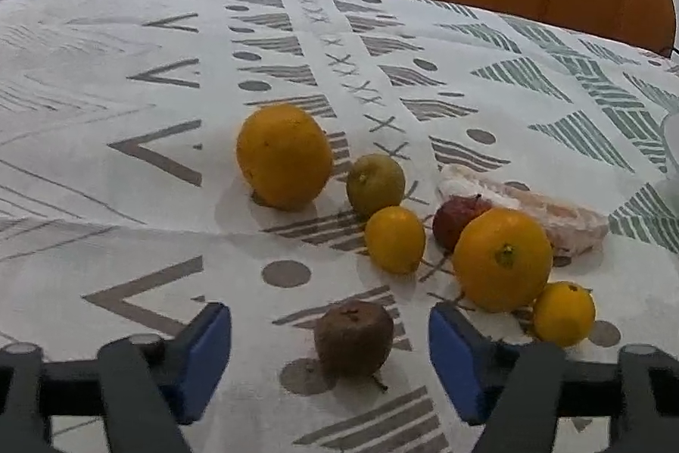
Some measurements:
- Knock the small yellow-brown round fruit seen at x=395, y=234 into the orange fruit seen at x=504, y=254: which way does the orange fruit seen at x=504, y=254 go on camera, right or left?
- right
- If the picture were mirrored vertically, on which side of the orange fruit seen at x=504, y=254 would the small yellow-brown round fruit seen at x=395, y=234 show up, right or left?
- left
